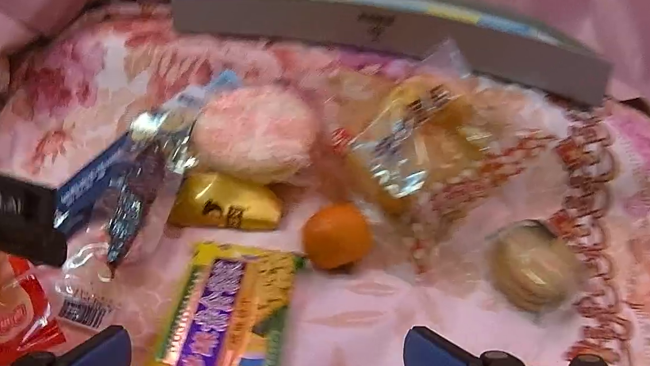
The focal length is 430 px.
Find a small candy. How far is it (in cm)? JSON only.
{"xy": [226, 205], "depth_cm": 23.0}
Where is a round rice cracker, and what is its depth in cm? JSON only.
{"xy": [254, 141], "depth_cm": 22.8}
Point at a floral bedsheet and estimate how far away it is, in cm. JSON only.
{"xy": [379, 304], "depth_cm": 19.1}
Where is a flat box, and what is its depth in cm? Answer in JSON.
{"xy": [379, 26], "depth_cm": 25.5}
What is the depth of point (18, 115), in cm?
32.2
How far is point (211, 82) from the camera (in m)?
0.291
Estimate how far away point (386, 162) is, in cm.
20.6
